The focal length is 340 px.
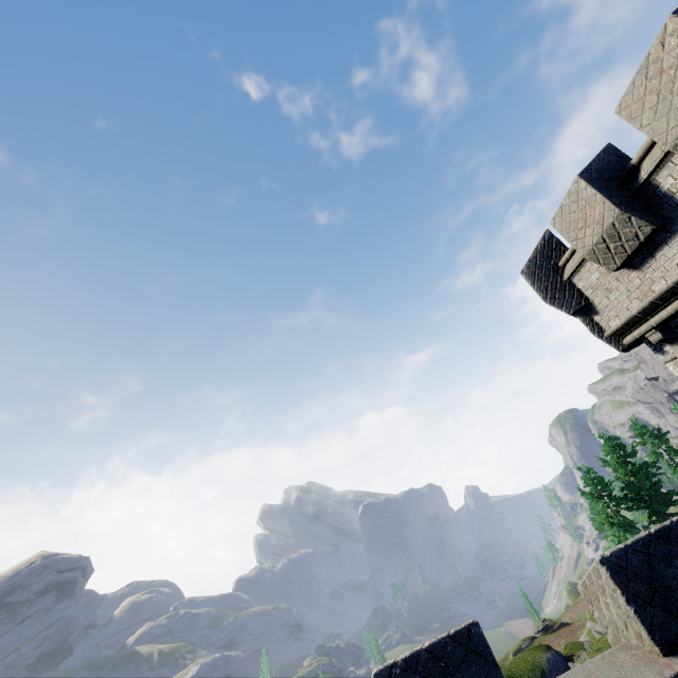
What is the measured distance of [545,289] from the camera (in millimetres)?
9297

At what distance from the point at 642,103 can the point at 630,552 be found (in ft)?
21.8

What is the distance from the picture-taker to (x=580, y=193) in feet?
23.3

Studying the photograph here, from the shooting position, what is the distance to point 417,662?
3832mm

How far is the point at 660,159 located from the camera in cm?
591

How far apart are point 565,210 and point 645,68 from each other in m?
2.71

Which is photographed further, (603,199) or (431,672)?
(603,199)

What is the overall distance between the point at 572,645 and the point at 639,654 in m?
41.4

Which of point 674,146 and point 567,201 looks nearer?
point 674,146

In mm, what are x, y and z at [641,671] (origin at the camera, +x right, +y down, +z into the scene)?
(3229, 3546, 3619)

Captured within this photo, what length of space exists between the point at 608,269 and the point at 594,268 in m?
0.73

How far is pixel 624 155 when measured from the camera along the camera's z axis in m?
7.09

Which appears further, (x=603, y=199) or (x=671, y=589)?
(x=603, y=199)

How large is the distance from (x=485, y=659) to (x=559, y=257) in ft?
29.3

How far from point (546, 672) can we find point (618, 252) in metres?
39.2

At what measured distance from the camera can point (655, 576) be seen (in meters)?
3.95

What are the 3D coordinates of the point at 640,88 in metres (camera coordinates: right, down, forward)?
(4.81, -4.00, 5.41)

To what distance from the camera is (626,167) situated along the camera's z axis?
21.6 feet

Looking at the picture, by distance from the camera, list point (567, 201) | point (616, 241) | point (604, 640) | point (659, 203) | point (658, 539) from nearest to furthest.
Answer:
point (658, 539) < point (659, 203) < point (616, 241) < point (567, 201) < point (604, 640)

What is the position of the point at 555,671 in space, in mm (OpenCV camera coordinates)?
(18503, 28365, 28953)

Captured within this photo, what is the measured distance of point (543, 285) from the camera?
9.32 metres

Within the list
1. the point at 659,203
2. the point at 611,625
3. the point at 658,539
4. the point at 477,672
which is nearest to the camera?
the point at 477,672

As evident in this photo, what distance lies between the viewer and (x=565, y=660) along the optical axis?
98.4 feet
